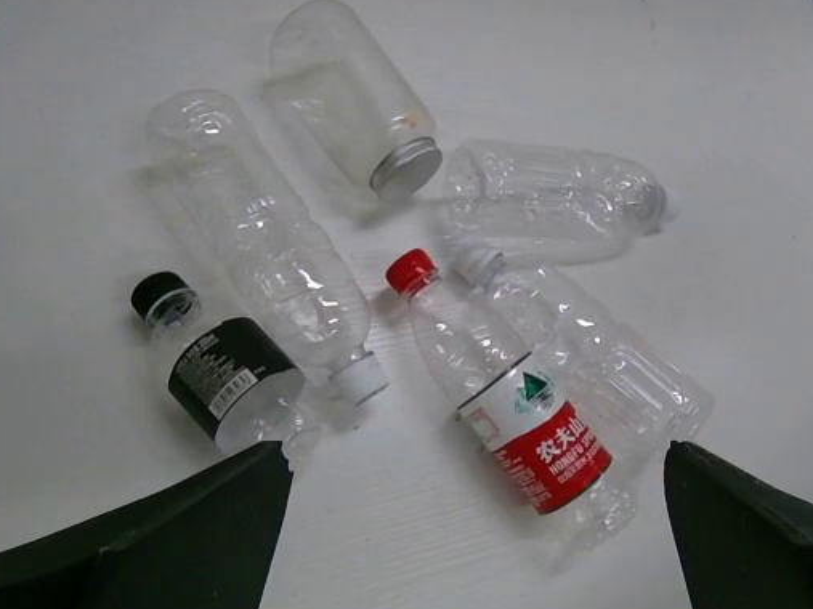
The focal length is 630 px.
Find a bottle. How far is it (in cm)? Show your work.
Position in the image: (228, 199)
Edges: (162, 103), (367, 400)
Span in pixels = sqrt((367 - 162)^2 + (400 - 103)^2) = 361 px
Actual span ≈ 21.6 cm
Distance from the camera = focal length * actual span / span in pixels = 630 * 21.6 / 361 = 37.7 cm
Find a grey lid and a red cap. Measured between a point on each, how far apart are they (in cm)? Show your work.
Grey lid: pixel (409, 167), depth ≈ 42.0 cm
Red cap: pixel (414, 271), depth ≈ 41.0 cm
Gap across the image ≈ 7.2 cm
Depth gap = 42.0 - 41.0 = 1.0 cm
Total distance = sqrt(gap across the image^2 + depth gap^2) = sqrt(7.2^2 + 1.0^2) = 7.3 cm
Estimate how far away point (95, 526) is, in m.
0.09
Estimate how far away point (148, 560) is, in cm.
9.1
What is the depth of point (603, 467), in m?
0.40
